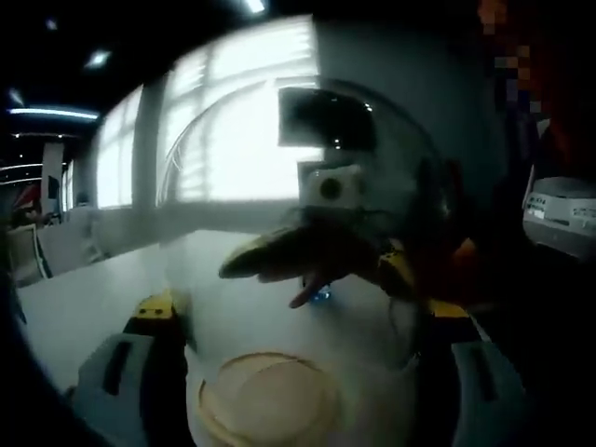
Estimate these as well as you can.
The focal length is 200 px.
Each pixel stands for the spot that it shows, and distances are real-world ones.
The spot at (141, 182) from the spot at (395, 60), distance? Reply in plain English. Around 2.87 m.
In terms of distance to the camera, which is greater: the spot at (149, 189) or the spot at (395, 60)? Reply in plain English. The spot at (149, 189) is deeper.
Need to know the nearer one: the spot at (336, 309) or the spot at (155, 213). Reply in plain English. The spot at (336, 309) sits closer.
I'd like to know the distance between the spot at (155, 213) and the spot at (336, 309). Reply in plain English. The distance is about 2.14 m.
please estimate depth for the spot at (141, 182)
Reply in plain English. I'd estimate 1.72 m.
